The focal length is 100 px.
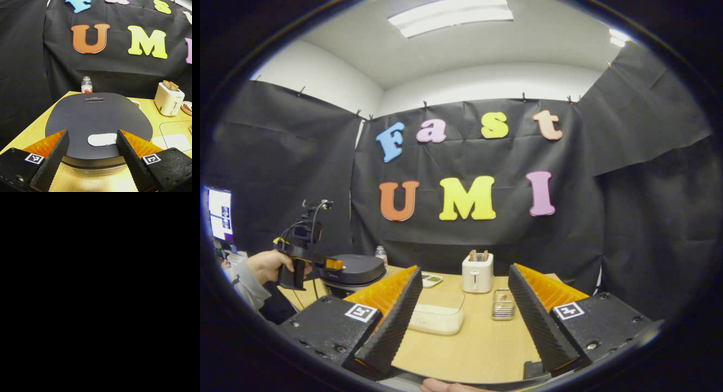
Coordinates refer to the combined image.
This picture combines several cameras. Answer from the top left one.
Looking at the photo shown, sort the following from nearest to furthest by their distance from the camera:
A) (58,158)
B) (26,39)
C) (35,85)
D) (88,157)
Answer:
(58,158) < (88,157) < (26,39) < (35,85)

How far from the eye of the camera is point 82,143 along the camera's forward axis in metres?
0.14

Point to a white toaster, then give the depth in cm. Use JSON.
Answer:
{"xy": [169, 100], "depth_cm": 43.7}

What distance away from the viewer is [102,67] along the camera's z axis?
76.2cm

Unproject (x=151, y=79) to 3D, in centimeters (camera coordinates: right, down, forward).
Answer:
(45.9, -15.5, 73.1)

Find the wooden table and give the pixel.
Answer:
(97,183)

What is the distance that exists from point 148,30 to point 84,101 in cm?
83.2

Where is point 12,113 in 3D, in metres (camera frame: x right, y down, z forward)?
(-0.724, 0.173, 0.630)

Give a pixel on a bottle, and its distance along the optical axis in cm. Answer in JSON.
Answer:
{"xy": [86, 85], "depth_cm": 55.3}

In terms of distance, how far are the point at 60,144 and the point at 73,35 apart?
853mm

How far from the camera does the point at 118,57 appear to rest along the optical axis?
2.338ft

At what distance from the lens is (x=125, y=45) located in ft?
2.19

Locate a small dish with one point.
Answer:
(136, 103)

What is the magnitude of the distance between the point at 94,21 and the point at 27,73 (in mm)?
730

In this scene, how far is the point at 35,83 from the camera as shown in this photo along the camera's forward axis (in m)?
0.77

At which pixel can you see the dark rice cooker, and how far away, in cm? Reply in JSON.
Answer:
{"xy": [97, 117], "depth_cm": 19.4}

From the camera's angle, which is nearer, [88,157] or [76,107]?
[88,157]

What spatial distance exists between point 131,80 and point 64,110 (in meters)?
0.68

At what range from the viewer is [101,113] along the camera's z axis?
20.5cm

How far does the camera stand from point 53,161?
7.2 cm

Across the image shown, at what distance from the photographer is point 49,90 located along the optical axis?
91.3 centimetres

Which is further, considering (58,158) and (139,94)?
(139,94)
